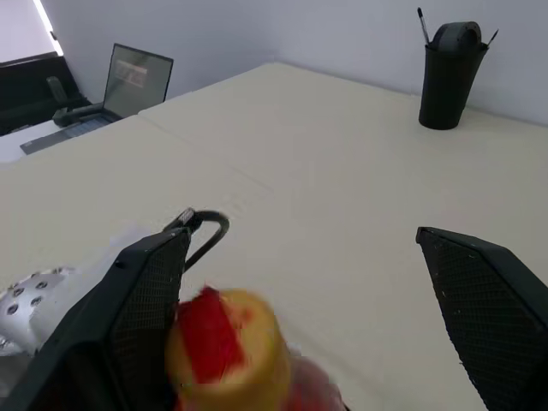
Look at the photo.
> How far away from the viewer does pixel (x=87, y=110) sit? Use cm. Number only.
100.9
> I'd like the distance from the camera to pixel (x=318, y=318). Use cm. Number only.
30.6
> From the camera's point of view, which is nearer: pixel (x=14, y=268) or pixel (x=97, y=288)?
pixel (x=97, y=288)
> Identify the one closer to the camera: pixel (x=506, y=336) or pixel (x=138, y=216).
pixel (x=506, y=336)
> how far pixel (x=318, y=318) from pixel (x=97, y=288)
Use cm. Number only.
26.6
